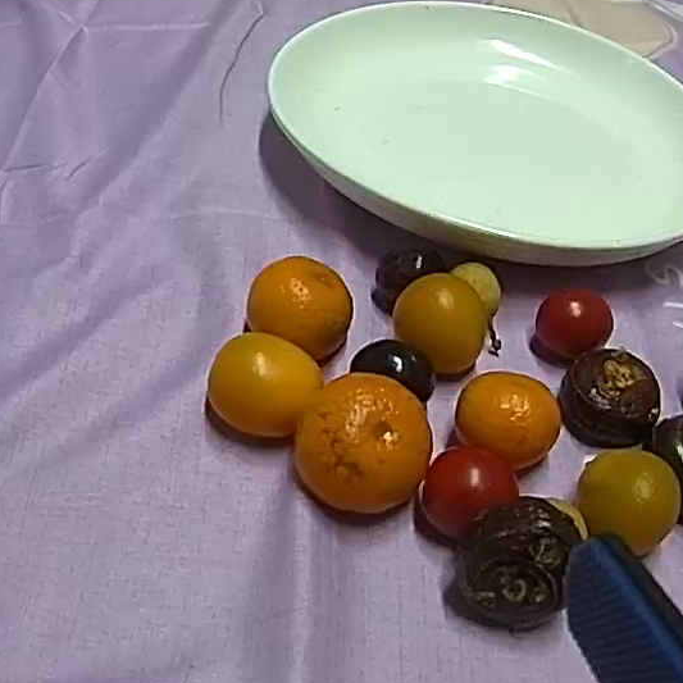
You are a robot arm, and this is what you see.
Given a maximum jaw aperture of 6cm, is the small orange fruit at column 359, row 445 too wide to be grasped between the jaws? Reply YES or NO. NO
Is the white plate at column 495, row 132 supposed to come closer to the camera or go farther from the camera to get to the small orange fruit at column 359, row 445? Closer
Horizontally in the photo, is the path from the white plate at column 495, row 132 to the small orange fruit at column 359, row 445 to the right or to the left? Left
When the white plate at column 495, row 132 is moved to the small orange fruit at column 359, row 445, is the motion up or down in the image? Down
